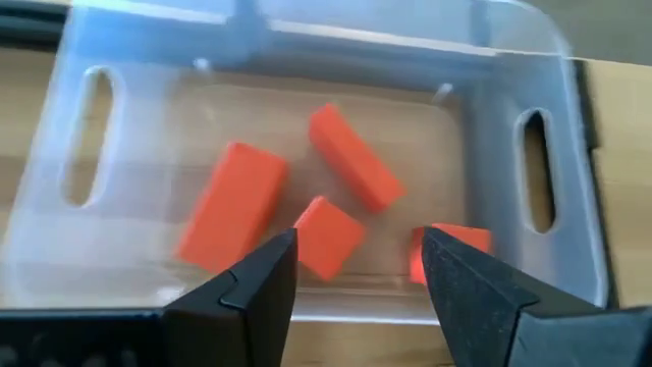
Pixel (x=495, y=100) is 2.8 cm above the tabletop.
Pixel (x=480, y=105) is 2.0 cm above the tabletop.
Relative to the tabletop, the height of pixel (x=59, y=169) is 0.0 cm.
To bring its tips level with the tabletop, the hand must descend 8.6 cm.
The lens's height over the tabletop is 19.4 cm.
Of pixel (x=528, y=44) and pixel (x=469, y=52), pixel (x=528, y=44) is higher.
